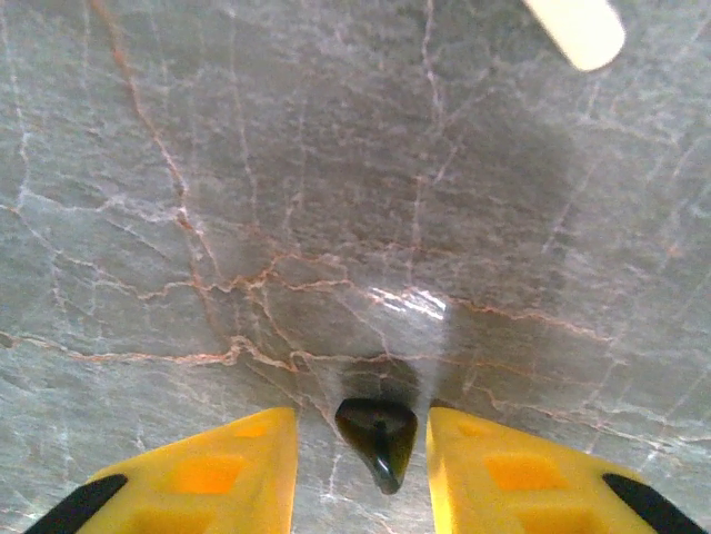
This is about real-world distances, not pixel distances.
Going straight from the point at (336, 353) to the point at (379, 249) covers 0.025m.
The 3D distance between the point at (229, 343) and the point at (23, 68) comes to 0.056m.
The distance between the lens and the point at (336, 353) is 0.085m.
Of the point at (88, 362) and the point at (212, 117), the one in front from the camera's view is the point at (212, 117).
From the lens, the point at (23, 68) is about 0.063m away.
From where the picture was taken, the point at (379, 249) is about 0.071m away.
